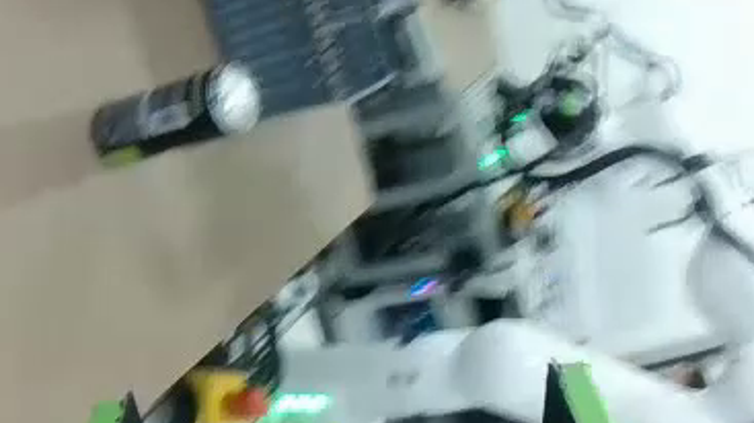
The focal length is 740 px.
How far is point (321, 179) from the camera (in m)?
1.032
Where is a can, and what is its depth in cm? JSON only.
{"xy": [210, 103], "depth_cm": 57.4}
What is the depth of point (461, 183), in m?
2.721
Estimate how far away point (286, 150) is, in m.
0.954
